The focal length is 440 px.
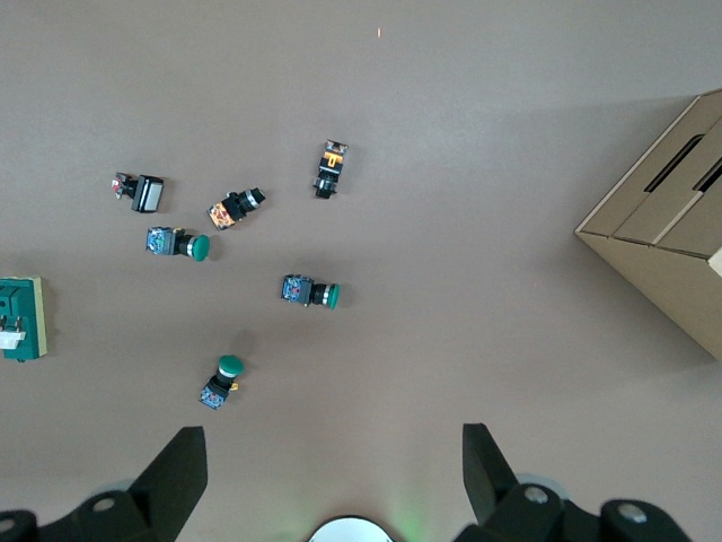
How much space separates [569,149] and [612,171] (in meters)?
0.07

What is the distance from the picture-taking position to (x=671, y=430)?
685 millimetres

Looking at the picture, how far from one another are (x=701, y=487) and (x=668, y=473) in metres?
0.06

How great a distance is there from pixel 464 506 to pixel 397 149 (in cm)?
57.8

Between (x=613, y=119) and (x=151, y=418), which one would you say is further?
(x=151, y=418)

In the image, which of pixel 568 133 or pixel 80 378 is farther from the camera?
pixel 80 378

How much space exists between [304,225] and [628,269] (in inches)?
17.62

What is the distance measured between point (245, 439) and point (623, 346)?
604mm

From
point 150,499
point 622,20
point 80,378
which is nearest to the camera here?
point 150,499

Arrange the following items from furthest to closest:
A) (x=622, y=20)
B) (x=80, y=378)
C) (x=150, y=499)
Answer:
1. (x=80, y=378)
2. (x=622, y=20)
3. (x=150, y=499)

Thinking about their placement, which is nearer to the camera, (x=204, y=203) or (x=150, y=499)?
(x=150, y=499)

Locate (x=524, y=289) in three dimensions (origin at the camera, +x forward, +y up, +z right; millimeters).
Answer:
(642, -25, 236)

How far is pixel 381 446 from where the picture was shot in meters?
0.69

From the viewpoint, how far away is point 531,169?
0.61 m

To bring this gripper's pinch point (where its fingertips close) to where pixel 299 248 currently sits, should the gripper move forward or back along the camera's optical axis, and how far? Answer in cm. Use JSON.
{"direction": "forward", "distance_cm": 46.9}

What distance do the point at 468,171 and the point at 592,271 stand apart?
0.777ft

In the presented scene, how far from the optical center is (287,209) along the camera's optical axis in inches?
24.47

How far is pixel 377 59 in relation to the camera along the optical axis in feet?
1.91

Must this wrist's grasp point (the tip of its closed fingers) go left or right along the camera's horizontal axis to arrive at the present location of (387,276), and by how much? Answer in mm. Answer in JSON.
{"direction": "right", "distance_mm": 46}

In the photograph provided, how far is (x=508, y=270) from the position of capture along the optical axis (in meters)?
0.64

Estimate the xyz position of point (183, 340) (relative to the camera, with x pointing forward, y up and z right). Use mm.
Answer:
(661, -103, -274)

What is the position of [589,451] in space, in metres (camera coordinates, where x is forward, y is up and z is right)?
(0.692, -0.285, 0.361)

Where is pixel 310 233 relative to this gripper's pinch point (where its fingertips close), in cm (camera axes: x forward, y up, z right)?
(46.4, 11.7, -6.5)

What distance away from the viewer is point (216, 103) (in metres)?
0.59

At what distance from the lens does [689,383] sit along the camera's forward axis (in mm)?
669

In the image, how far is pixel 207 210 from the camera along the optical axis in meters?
0.62

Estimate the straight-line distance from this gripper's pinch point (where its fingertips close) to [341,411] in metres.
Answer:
0.54
